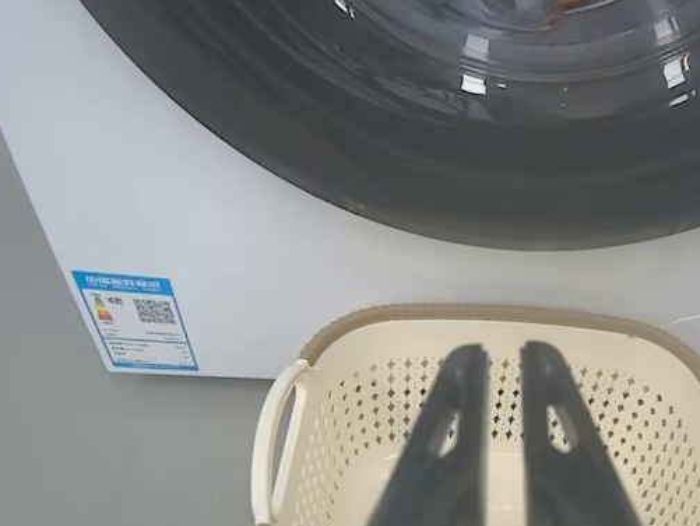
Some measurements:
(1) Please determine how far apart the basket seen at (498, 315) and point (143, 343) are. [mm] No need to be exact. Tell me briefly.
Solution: About 265 millimeters apart.
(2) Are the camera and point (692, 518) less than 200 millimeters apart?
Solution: No
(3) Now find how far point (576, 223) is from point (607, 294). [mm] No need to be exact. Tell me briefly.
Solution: Roughly 123 millimeters.
